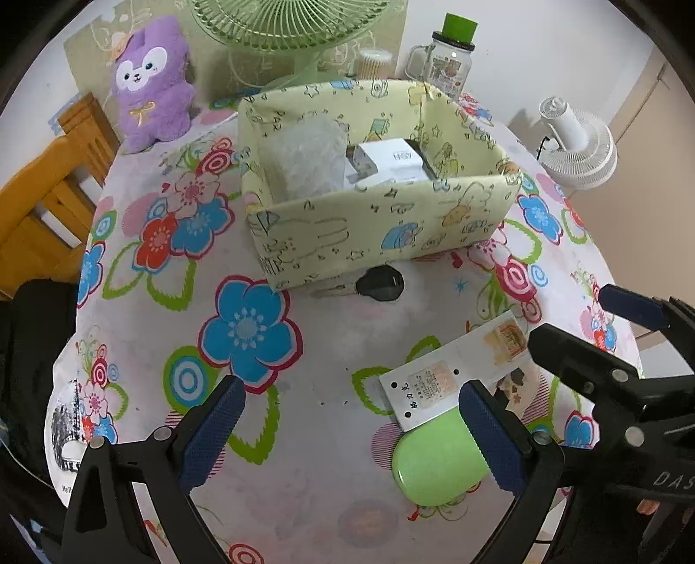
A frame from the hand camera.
I want the depth gap: how far behind the spot at x=466, y=467 is the spot at x=446, y=241? No need to be exact. -> 5 cm
Compare the depth of the spot at x=481, y=457 and the spot at x=530, y=316; which is closer to the camera? -> the spot at x=481, y=457
Guess how far the spot at x=317, y=297 is from the lens. No need to be exact. -> 21 cm
Estimate the true distance between the spot at x=446, y=241 and the spot at x=530, y=316. No need to be exact. -> 12 cm
Tell me the distance from the viewpoint to the spot at x=188, y=277. No need to be exact. -> 21 cm
